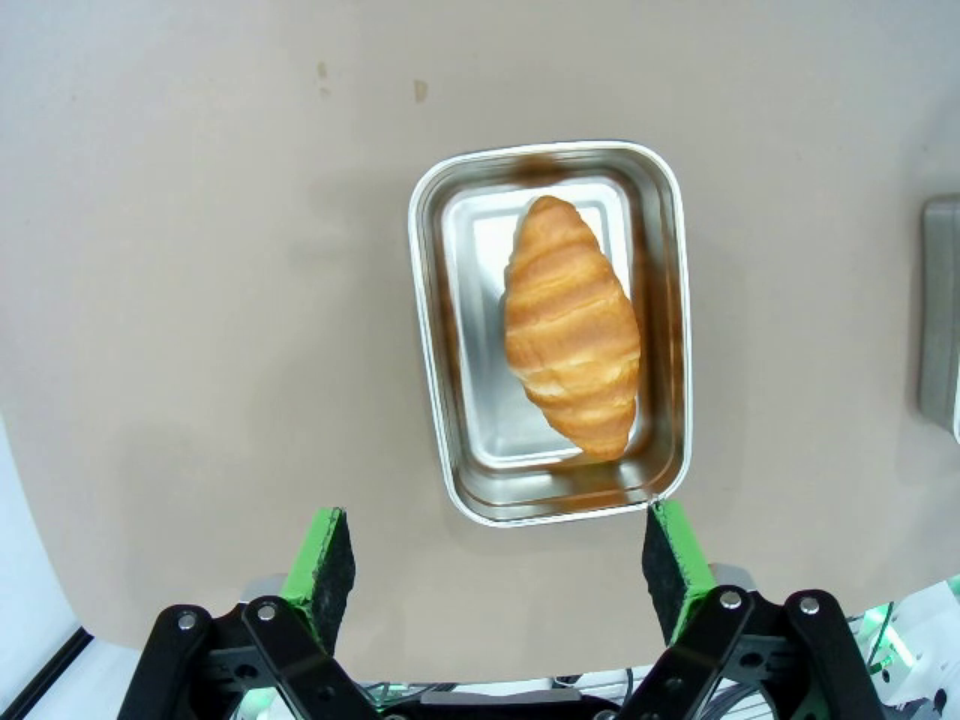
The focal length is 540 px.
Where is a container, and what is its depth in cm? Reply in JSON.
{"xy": [515, 471], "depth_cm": 32.5}
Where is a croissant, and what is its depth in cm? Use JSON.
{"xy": [572, 344], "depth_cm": 25.8}
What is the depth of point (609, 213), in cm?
28.2
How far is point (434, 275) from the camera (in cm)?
27.1
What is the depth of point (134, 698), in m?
0.065
